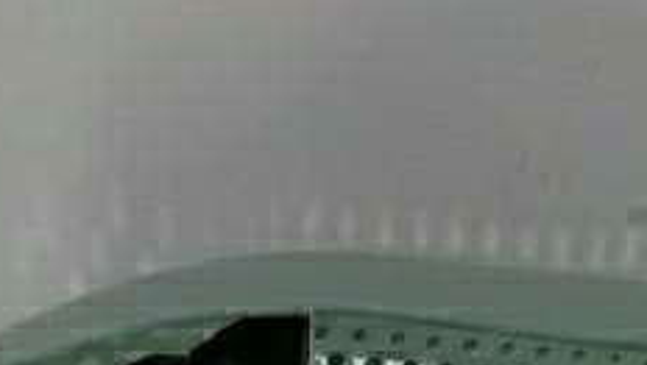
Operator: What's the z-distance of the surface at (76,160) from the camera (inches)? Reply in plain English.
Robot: The surface at (76,160) lies at roughly 7.1 in from the camera.
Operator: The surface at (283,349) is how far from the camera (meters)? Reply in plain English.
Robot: Along the camera's viewing axis, the surface at (283,349) is 0.131 m out.
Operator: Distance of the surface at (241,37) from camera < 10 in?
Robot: Yes
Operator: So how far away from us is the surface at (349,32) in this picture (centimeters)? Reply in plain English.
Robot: The camera sees the surface at (349,32) at a depth of 17.3 cm.
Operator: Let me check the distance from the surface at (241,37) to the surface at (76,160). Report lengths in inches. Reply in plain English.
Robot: From the surface at (241,37) to the surface at (76,160) it is 1.7 in.
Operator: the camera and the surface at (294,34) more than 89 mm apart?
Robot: Yes
